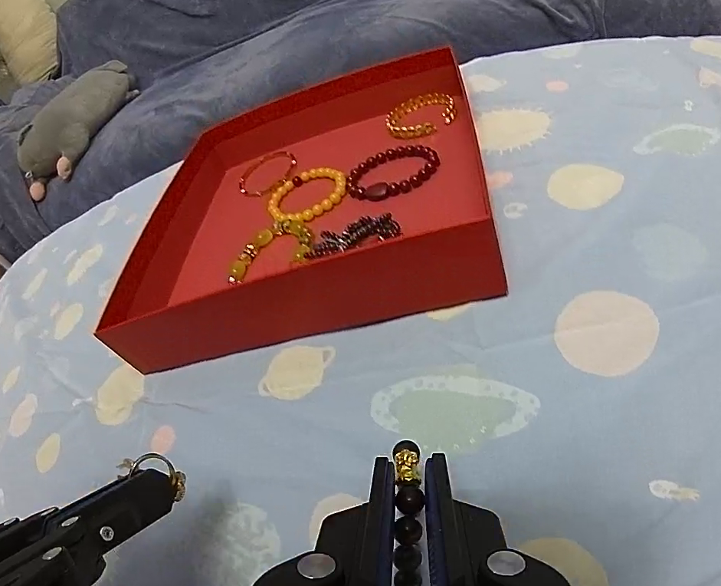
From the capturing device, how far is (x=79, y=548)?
0.362 ft

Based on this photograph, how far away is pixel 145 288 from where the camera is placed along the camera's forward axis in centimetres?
31.6

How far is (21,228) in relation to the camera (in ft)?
3.527

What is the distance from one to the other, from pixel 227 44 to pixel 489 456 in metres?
1.336

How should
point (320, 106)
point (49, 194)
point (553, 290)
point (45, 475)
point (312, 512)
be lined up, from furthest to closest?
point (49, 194), point (320, 106), point (45, 475), point (553, 290), point (312, 512)

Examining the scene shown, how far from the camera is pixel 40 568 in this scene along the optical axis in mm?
86

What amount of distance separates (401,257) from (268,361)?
98mm

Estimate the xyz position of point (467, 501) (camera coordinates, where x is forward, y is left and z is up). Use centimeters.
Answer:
(16.6, -4.0, -7.9)

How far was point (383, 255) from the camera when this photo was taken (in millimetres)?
206

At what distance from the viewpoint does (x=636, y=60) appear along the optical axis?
0.336 meters

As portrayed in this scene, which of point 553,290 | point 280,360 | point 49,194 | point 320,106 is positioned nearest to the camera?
point 553,290

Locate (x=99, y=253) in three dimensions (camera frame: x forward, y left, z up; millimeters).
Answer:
(468, 287, 51)

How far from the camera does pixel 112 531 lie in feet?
0.430

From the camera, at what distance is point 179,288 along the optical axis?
1.122ft

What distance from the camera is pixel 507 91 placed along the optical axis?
35.9 centimetres

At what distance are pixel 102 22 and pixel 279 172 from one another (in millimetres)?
1473

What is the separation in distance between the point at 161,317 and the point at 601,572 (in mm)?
240

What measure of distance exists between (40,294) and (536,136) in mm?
557

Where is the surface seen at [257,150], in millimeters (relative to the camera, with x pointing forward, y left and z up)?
(432, 99, 136)

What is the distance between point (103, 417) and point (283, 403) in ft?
0.502

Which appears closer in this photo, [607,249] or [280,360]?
[607,249]

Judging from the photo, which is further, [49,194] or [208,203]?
[49,194]

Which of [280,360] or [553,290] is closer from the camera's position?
[553,290]
